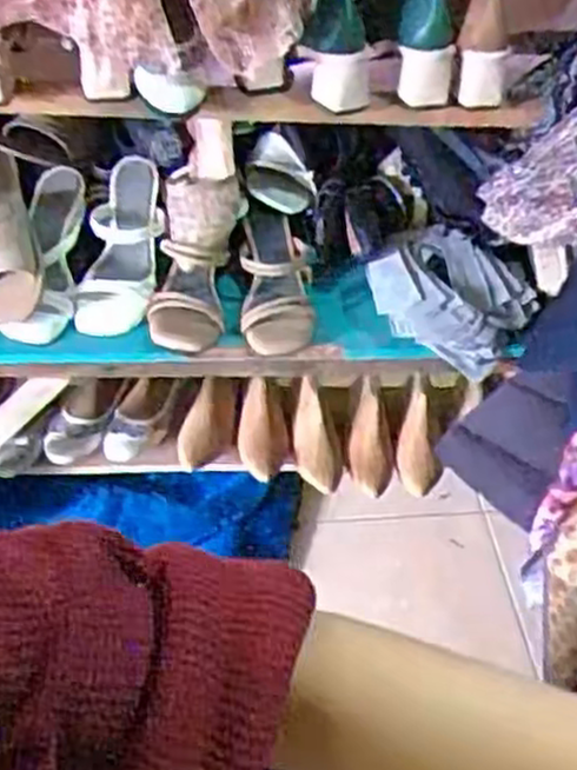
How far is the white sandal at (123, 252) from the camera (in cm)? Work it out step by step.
Endpoints: (137, 155), (108, 337)
Real size: about 22.0 cm
Size in the image = sqrt((137 - 108)^2 + (337 - 155)^2) = 184 px
Focal length: about 900 px
Distance = focal length * real size / size in the image = 900 * 22.0 / 184 = 107.6 cm
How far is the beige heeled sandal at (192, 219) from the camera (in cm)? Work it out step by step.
Endpoints: (216, 117), (183, 353)
Real size: about 28.4 cm
Size in the image = sqrt((216 - 183)^2 + (353 - 117)^2) = 238 px
Distance = focal length * real size / size in the image = 900 * 28.4 / 238 = 107.4 cm
